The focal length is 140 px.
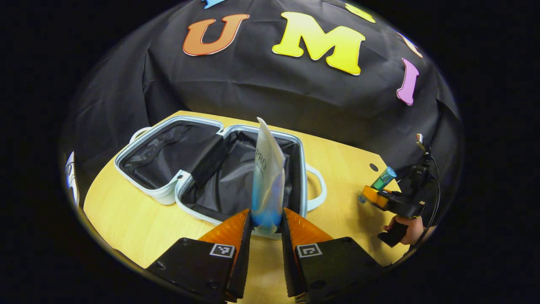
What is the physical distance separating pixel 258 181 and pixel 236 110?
52.1 centimetres

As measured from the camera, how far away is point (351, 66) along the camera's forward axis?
329 mm

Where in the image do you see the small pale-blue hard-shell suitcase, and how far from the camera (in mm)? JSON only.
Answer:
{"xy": [211, 169], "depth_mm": 285}

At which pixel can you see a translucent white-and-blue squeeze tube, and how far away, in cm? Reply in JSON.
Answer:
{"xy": [267, 181], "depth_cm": 9.9}

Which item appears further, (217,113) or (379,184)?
(217,113)

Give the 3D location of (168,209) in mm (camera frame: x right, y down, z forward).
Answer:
(-216, 132, 206)

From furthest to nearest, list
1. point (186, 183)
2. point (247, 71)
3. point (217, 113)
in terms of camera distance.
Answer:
point (217, 113) > point (247, 71) > point (186, 183)

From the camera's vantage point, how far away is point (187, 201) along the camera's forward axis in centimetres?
19.7

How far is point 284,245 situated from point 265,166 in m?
0.070

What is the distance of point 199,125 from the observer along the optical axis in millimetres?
397

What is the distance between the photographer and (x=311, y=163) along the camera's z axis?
0.434m

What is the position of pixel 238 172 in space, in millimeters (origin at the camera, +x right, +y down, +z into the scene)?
(-74, 50, 325)

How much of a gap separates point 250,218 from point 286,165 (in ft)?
0.877

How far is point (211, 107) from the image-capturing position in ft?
1.793

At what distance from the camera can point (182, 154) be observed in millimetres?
293

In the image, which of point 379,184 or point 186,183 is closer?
point 186,183

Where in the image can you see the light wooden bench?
(126, 223)

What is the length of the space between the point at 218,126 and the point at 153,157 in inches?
8.86

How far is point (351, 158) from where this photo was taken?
49.9 centimetres

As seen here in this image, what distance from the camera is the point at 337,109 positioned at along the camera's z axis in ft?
1.547
